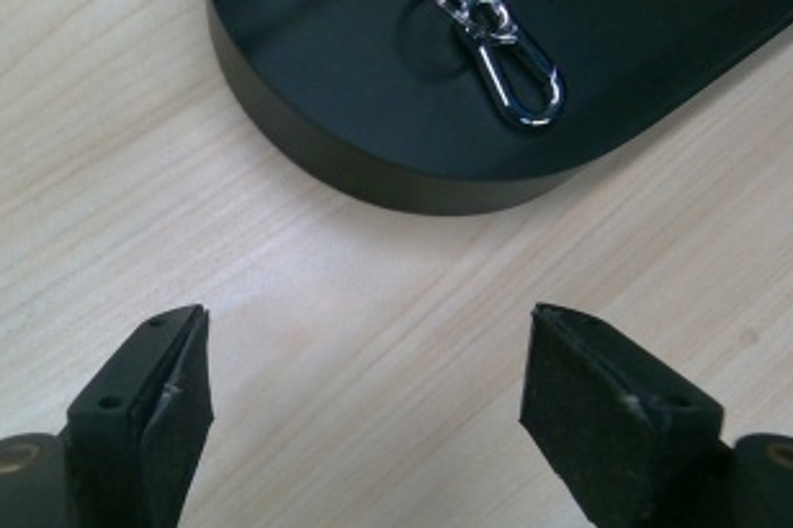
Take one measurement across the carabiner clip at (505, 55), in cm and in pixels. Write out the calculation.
True span: about 2.0 cm
Edge pixels: (483, 68), (532, 40)
Span in pixels = sqrt((532 - 483)^2 + (68 - 40)^2) = 56 px
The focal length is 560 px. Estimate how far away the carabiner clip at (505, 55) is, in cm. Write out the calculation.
Depth = focal length * true span / span in pixels = 560 * 2.0 / 56 = 20.0 cm
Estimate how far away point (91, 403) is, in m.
0.070
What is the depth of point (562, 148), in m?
0.184
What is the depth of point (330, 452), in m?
0.163
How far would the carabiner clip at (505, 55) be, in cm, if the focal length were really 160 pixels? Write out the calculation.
Depth = focal length * true span / span in pixels = 160 * 2.0 / 56 = 5.7 cm
